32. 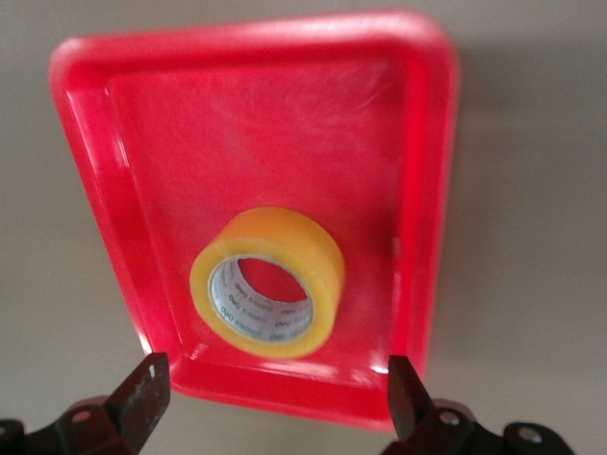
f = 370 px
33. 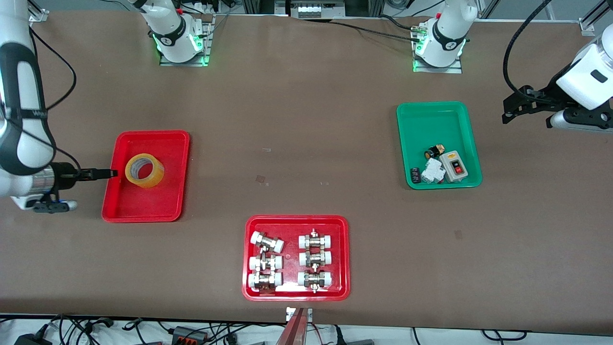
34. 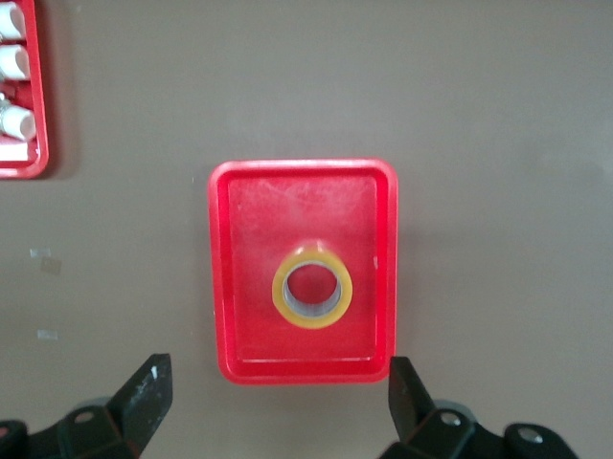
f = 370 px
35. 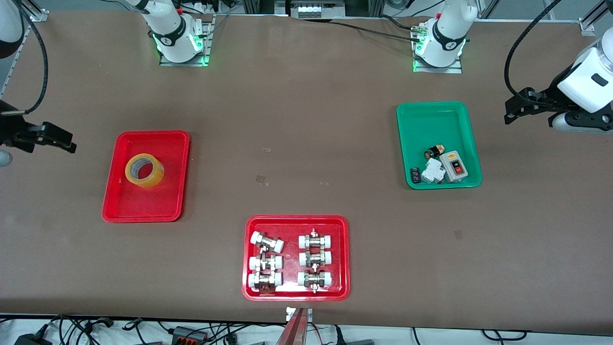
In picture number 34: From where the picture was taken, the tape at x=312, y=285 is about 0.568m away.
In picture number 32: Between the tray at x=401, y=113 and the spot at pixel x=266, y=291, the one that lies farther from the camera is the spot at pixel x=266, y=291.
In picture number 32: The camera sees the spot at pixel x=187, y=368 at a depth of 0.397m.
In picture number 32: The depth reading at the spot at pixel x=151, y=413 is 0.133m.
